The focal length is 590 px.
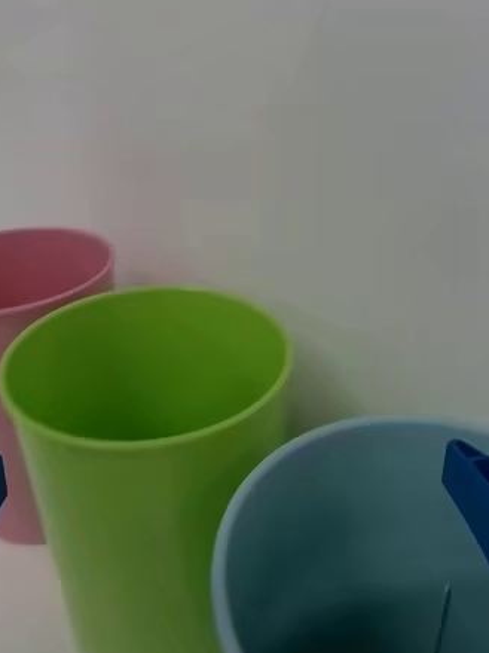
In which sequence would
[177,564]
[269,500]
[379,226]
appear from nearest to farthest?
[269,500]
[177,564]
[379,226]

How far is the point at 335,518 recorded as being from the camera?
0.958ft

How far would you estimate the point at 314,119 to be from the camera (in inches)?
13.72

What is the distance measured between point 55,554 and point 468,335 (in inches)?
10.59

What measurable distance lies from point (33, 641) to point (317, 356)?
0.286 m

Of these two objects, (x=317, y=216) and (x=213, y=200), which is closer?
(x=317, y=216)

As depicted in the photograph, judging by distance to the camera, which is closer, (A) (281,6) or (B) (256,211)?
(A) (281,6)

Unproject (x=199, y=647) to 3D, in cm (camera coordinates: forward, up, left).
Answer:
(35.2, -19.0, 2.7)

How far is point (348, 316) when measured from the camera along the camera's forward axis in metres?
0.388

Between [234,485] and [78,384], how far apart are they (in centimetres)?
15.1

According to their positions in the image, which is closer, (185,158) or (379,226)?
(379,226)

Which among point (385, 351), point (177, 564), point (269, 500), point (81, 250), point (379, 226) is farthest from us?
point (81, 250)

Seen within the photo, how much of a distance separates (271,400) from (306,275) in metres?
0.130

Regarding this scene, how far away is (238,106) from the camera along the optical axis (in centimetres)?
38.7

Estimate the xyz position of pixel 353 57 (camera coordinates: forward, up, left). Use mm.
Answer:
(316, 148, -60)

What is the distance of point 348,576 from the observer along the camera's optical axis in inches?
12.27

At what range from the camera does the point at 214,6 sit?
1.208 feet

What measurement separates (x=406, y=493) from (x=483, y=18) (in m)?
0.226

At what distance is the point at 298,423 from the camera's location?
46.5 cm

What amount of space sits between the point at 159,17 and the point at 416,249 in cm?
24.9

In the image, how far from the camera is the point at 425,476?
11.17 inches

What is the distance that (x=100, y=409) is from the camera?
0.419 m

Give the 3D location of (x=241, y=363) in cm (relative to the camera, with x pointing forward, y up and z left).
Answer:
(39.5, -2.5, 0.2)
